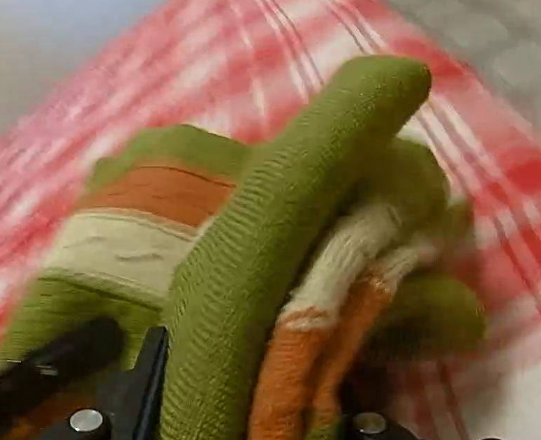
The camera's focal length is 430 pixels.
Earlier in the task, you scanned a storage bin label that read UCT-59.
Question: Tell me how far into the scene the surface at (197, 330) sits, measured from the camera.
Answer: ~8.5 cm.

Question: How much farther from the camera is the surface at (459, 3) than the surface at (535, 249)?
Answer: ~133.3 cm.

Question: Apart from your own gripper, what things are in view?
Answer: Green, orange and cream striped knitwear; red-and-white patterned cloth

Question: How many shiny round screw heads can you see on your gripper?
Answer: I can see two shiny round screw heads.

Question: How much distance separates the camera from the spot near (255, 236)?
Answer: ~9.0 cm.

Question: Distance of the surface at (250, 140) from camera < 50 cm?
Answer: Yep.

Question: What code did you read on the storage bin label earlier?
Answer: The storage bin label read UCT-59.

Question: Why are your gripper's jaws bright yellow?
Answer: They aren't yellow; they're black.

